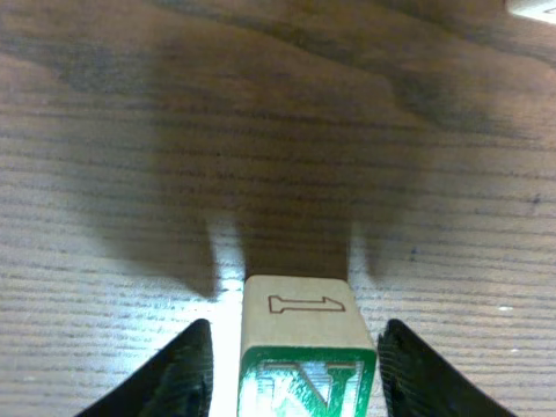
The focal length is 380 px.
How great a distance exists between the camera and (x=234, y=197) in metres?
0.10

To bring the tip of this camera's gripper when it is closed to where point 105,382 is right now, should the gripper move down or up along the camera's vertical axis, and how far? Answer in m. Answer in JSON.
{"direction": "down", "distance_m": 0.018}

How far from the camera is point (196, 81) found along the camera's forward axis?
0.292ft

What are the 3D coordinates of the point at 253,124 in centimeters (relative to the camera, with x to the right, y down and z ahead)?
(-0.6, -2.1, 9.3)

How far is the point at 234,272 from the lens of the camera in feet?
0.34

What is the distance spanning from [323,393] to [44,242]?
0.258 ft

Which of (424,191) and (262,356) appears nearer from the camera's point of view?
(262,356)

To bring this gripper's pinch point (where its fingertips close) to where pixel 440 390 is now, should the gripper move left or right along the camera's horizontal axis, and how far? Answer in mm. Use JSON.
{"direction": "right", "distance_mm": 25}

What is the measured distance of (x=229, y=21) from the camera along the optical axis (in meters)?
0.09

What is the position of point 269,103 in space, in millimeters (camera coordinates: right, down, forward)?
(-2, -25, 92)

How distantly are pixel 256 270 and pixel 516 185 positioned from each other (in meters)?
0.08

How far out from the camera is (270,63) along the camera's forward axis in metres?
0.09

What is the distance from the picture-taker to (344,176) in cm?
9.9

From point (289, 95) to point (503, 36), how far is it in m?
0.06

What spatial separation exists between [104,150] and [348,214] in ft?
0.21

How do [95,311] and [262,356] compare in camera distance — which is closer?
[262,356]

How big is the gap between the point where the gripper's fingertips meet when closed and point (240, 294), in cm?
2.1

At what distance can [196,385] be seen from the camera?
0.08m

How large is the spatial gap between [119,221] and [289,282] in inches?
1.85

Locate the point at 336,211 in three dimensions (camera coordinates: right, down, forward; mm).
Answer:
(16, 1, 101)

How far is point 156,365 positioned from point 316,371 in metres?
0.03

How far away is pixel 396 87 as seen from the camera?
0.303 ft

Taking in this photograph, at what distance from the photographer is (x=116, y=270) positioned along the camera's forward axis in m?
0.10

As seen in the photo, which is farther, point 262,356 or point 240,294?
point 240,294

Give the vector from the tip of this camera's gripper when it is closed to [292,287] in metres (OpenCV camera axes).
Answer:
(0.001, -0.013, 0.005)
